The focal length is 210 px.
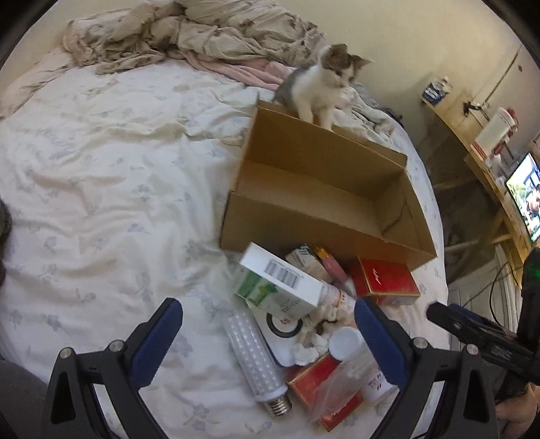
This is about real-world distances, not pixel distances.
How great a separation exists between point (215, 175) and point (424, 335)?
1.368 ft

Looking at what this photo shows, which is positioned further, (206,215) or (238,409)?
(206,215)

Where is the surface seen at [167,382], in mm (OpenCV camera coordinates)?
(-92, 145, 131)

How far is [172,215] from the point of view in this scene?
0.226 m

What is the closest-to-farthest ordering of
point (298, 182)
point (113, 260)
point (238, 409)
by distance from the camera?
1. point (238, 409)
2. point (113, 260)
3. point (298, 182)

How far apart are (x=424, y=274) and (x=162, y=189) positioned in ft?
1.482

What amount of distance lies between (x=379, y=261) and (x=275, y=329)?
147mm

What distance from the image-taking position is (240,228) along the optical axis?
0.651 ft

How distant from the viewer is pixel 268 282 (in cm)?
17.2

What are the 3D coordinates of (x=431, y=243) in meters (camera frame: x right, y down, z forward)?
(0.232, 0.032, 0.239)

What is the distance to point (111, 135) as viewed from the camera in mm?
252

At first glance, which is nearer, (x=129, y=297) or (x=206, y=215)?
(x=129, y=297)

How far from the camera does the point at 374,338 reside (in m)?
0.076

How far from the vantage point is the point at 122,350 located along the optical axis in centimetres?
5.3

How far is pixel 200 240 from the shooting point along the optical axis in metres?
0.222

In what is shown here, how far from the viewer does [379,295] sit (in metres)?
0.201

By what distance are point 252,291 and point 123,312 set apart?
5.18 inches

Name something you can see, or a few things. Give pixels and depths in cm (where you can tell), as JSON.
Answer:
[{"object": "LED bulb", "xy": [254, 357]}, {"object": "white-green carton", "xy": [278, 284], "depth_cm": 17.1}, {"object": "screen", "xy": [527, 201]}, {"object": "kitten", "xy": [323, 87]}, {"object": "red box", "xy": [385, 281], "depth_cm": 21.4}]
